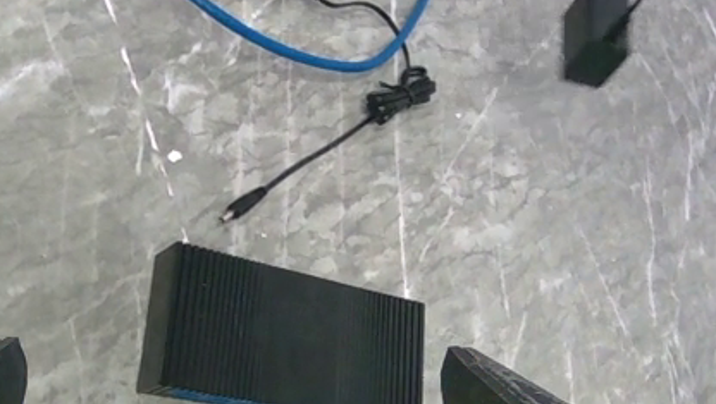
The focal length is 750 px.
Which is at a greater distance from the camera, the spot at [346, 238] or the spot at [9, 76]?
The spot at [346, 238].
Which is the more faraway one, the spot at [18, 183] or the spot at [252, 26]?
The spot at [252, 26].
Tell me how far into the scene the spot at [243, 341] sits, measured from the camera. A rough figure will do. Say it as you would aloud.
Thirty-three centimetres.
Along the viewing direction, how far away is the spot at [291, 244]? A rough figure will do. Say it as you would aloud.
Thirty-nine centimetres.
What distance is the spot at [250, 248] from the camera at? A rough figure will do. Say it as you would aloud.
Thirty-eight centimetres.
